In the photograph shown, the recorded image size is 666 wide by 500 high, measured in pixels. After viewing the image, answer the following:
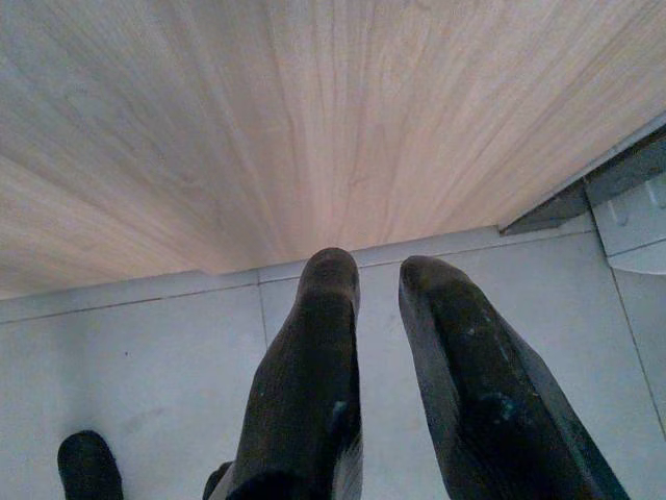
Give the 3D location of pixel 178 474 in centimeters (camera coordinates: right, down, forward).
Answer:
(-23.5, 34.1, 62.6)

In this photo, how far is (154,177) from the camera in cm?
30.5

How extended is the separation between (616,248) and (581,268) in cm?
6.2

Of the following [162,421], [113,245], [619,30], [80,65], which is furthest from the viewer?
[162,421]

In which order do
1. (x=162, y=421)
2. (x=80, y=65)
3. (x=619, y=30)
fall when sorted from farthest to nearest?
(x=162, y=421)
(x=619, y=30)
(x=80, y=65)

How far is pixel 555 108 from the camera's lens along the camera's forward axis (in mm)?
308

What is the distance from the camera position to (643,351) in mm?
697

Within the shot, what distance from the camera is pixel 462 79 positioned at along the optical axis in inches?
9.76

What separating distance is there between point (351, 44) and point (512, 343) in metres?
0.179

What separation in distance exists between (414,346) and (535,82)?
9.59 inches

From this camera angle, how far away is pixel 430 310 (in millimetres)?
73

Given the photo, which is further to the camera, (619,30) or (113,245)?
(113,245)

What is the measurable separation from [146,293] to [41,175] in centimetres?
42.8

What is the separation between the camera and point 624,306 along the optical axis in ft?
2.327

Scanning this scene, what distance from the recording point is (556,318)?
70.0 cm

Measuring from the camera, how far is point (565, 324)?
27.52 inches

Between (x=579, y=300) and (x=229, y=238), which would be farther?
(x=579, y=300)

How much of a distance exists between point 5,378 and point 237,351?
35.6 cm

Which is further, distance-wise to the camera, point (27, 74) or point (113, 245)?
point (113, 245)

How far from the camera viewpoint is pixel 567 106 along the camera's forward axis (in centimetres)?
30.7

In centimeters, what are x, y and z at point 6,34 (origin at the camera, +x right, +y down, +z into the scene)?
(-13.0, -8.4, 16.5)

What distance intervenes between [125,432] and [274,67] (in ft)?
2.084

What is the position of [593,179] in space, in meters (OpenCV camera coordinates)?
(0.290, -0.075, 0.468)
